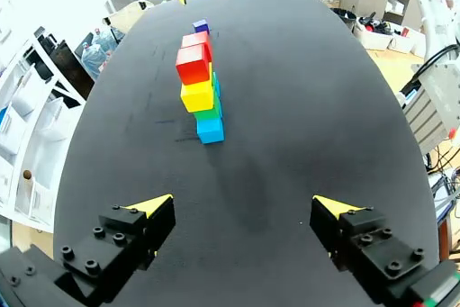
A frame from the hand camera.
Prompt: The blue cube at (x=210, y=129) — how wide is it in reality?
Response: Approx. 34 mm.

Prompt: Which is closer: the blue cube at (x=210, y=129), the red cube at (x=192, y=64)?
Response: The red cube.

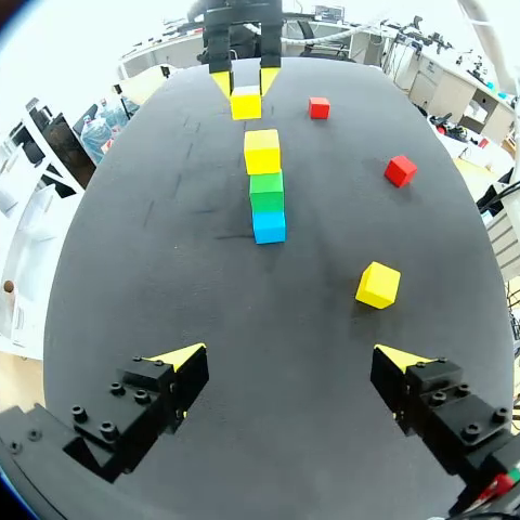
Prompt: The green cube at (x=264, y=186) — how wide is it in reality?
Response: Approx. 28 mm.

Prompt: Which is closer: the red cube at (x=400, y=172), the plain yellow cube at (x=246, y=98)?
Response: The plain yellow cube.

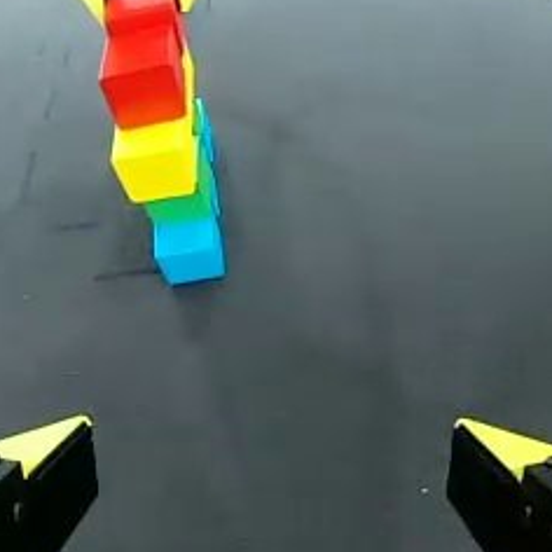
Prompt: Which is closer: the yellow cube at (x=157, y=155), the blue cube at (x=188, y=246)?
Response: The yellow cube.

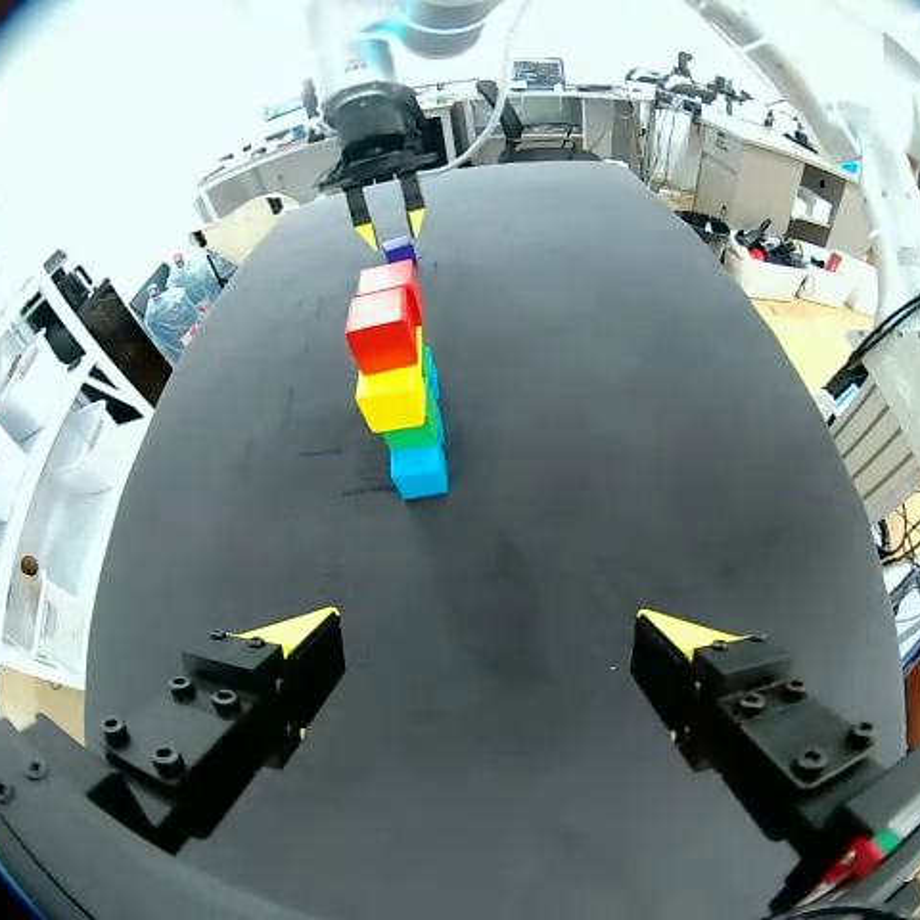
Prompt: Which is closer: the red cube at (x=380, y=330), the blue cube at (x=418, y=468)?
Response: The red cube.

